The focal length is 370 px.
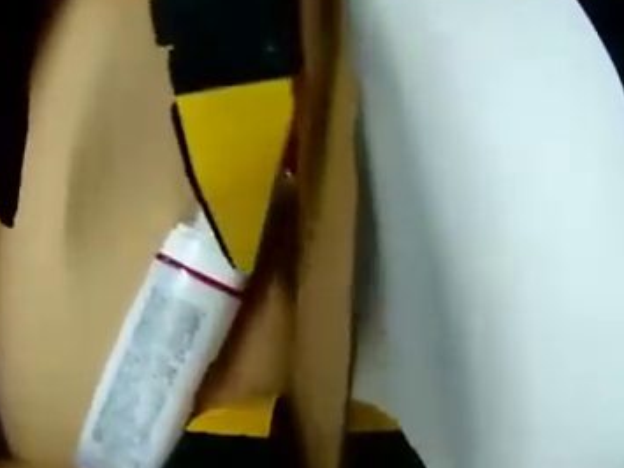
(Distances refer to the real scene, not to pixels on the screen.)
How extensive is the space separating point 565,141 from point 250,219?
183mm

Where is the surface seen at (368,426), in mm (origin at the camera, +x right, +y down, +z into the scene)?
(15, 49, 84)

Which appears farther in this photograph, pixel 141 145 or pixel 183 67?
pixel 141 145

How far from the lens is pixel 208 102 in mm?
63

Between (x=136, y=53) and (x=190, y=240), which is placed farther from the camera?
(x=136, y=53)

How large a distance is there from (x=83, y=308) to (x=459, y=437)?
0.160 meters

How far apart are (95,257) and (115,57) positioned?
0.095 metres

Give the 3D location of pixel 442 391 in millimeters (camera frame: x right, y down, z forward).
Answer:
(53, 63, 133)

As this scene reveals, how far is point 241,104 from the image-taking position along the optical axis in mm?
64

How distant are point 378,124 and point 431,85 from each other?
0.038m

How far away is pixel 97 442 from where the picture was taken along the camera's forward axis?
0.279 feet

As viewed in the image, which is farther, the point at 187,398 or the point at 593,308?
the point at 593,308

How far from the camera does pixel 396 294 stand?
13.9 centimetres

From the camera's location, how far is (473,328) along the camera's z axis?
0.139 metres

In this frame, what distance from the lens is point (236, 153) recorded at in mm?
70

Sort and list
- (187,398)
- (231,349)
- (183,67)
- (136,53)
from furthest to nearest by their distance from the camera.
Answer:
(136,53)
(231,349)
(187,398)
(183,67)

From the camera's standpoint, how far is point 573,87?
0.176m

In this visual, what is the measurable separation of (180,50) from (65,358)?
0.406 ft

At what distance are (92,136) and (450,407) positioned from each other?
0.187 m

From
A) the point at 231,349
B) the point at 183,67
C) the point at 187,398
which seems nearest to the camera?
the point at 183,67

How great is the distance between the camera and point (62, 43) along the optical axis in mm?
141

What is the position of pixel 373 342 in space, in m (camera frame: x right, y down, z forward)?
(0.023, 0.040, 0.134)

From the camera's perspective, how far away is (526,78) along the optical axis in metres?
0.171
